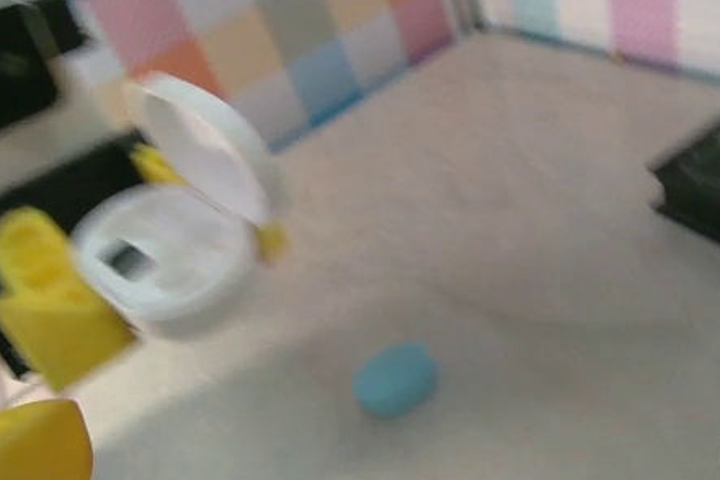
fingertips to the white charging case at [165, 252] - 100 mm.
